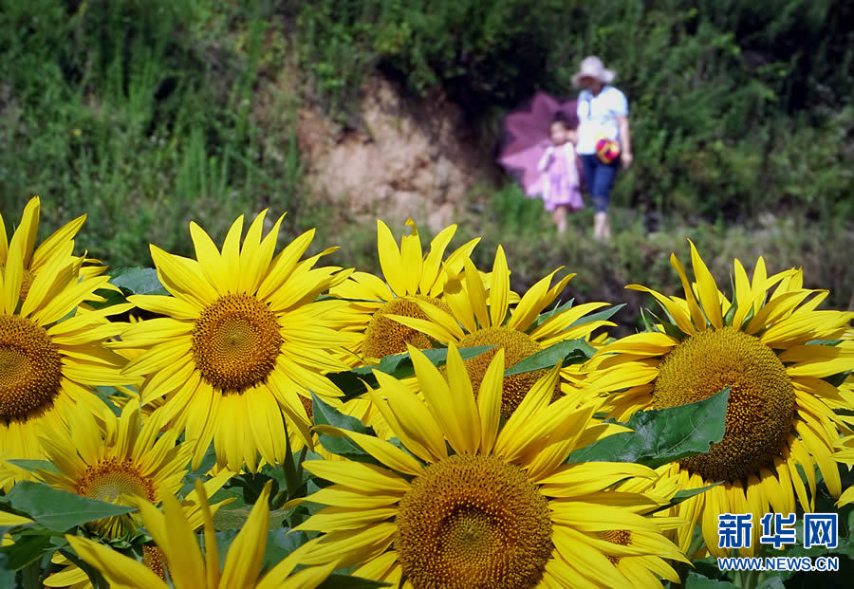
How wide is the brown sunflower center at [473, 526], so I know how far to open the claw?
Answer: 109 mm.
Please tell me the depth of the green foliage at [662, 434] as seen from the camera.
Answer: 1092 mm.
